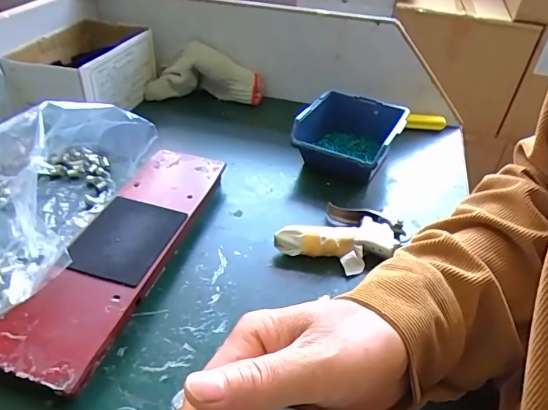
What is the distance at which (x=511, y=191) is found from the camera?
0.323 meters

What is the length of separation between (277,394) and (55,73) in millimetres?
478

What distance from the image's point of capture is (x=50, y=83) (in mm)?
534

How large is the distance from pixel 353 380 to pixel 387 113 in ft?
1.435

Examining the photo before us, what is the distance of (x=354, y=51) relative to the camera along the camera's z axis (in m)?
0.659

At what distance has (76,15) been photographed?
66.2 centimetres

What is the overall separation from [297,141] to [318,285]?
0.186 m

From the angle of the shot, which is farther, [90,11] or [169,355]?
[90,11]

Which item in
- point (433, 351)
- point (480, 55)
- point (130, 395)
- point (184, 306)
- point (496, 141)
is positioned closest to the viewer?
point (433, 351)

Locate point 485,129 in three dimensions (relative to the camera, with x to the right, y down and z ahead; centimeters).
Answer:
(68.1, -24.4, 144.4)

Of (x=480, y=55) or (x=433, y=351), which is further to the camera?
(x=480, y=55)

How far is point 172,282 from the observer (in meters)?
0.400

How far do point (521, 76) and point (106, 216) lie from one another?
1349mm

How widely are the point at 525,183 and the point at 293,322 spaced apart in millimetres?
211

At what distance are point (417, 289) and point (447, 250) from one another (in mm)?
46

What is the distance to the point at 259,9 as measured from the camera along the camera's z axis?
2.191 ft

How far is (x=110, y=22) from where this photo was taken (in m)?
0.675

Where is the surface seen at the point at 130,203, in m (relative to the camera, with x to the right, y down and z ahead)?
(-0.142, -0.001, 0.443)

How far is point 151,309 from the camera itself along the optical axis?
37.5 centimetres

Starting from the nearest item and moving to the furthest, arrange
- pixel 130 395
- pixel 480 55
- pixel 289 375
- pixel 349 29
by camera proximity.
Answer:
pixel 289 375 < pixel 130 395 < pixel 349 29 < pixel 480 55

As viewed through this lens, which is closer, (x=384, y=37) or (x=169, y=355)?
(x=169, y=355)

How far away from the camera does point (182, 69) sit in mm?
657

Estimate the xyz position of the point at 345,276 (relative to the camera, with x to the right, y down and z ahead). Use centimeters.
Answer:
(6.7, 6.6, 41.7)
